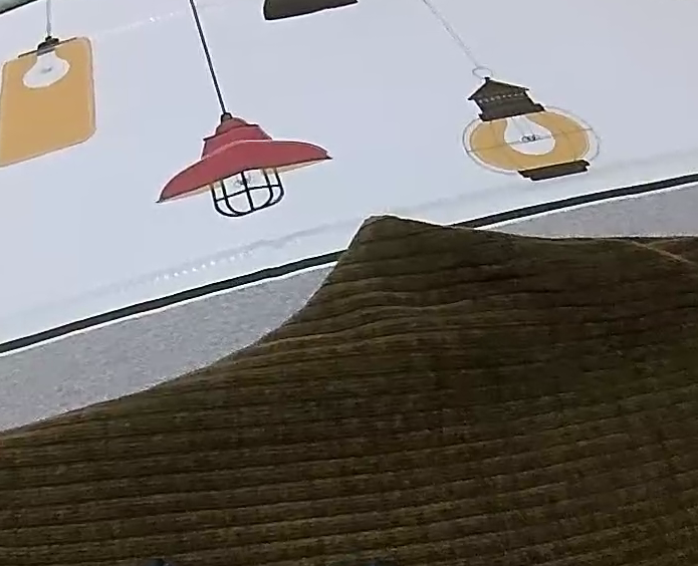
Figure out the depth difference between point (88, 102) and the closer point (461, 350)
154 mm
i need the depth for point (656, 98)
363 mm
Can you tell how far the olive corduroy pants located at (596, 450) is from the camera?
225 mm
Point (461, 350) is how far from the olive corduroy pants located at (596, 450)?
54 mm
How far away does point (603, 400) sit from the point where this was shot?
235 mm
